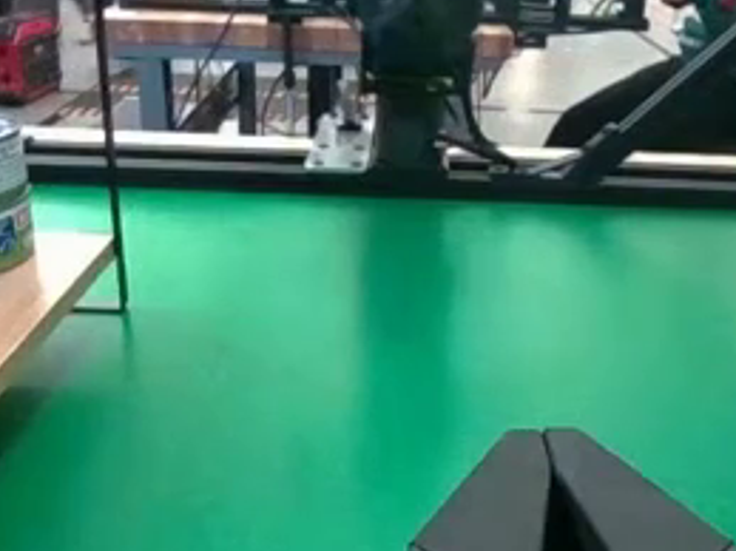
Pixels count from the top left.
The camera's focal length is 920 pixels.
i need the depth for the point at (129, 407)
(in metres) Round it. It's about 0.44 metres away.
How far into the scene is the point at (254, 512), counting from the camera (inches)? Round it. Estimated at 14 inches.
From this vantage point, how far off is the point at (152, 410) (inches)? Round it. 17 inches from the camera.
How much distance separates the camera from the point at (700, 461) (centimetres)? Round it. Roughly 39 centimetres from the viewpoint.
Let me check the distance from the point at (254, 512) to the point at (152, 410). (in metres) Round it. It comes to 0.10 metres.
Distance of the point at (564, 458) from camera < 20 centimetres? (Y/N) Y
